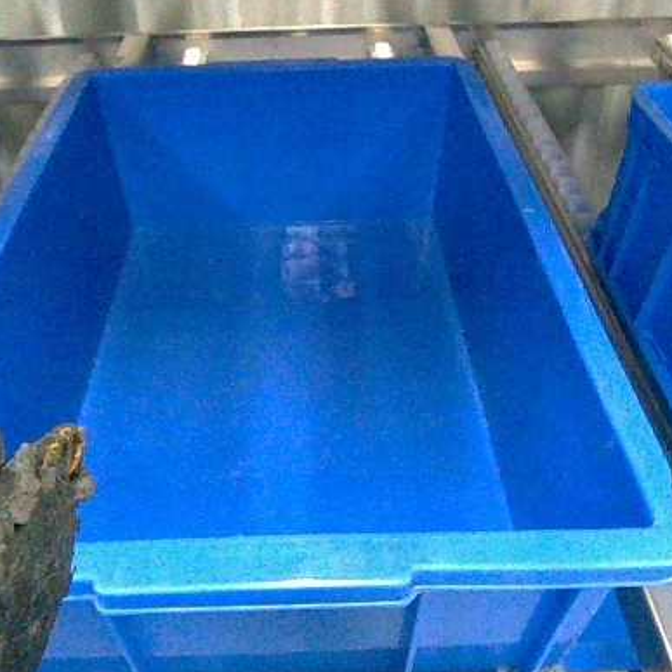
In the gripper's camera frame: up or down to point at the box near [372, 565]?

down

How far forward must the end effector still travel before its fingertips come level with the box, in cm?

9.9 cm

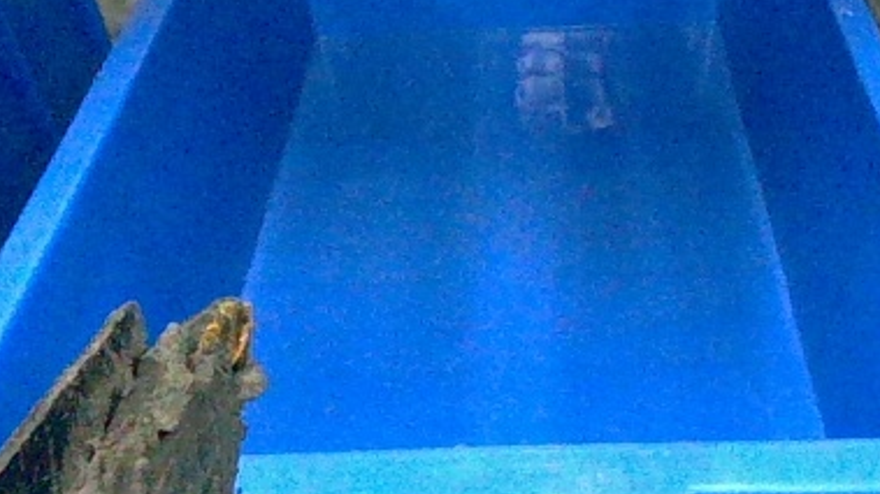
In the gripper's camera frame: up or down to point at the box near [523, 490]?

down

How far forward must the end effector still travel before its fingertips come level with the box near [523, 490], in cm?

9.8 cm

